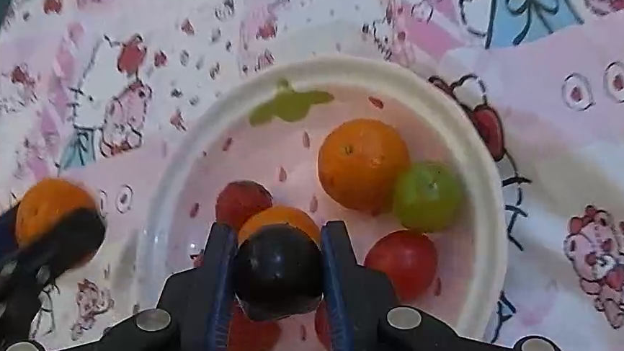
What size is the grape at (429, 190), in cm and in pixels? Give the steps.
Physical size ≈ 3.1 cm
Opposite edges: (419, 232), (437, 162)
Size in the image = sqrt((437 - 419)^2 + (232 - 162)^2) = 72 px
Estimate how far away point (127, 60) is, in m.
0.356
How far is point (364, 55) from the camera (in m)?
0.233
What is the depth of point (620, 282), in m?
0.129
